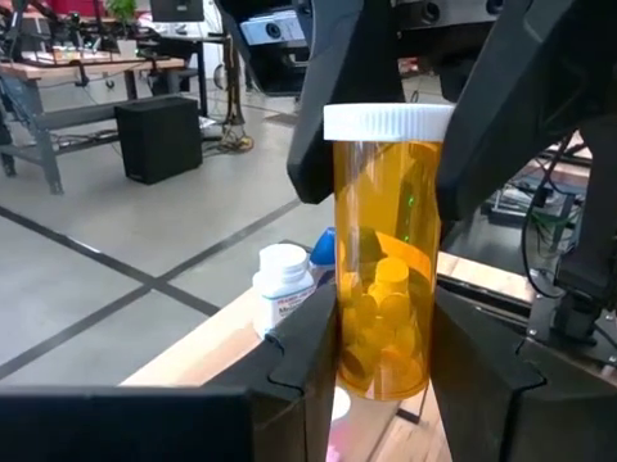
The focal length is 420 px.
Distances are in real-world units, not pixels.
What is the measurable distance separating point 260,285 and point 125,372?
1506 millimetres

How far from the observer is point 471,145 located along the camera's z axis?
7.8 cm

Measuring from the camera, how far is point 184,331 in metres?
1.848

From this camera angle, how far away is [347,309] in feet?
0.311

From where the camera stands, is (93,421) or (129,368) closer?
(93,421)

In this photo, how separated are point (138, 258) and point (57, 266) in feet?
1.264

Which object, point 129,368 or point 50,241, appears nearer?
point 129,368

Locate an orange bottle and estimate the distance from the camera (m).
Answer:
[382, 276], 0.089 m

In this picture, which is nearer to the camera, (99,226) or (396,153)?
(396,153)

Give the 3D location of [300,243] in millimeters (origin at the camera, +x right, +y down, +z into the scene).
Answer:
(-45, 75, 2588)

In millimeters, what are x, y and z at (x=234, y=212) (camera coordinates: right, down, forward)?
(-500, -128, 2936)

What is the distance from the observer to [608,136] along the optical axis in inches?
16.99

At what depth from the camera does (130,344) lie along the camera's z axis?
1.774 m

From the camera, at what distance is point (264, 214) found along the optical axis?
293.1cm

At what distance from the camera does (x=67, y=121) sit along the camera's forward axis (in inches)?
123.51

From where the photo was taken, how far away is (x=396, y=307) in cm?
9.0

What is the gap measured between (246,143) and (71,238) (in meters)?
1.993

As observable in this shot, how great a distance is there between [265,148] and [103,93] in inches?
57.63
